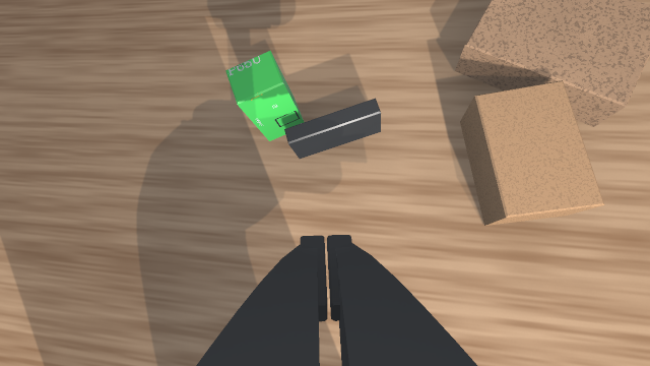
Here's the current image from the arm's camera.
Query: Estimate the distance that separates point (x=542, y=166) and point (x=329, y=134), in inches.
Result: 4
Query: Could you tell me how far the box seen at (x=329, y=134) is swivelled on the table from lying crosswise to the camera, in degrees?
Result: 16
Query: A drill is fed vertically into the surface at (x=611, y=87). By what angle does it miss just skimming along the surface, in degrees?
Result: 90
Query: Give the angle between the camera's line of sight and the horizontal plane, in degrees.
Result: 73
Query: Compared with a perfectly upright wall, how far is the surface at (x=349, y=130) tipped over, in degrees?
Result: 0
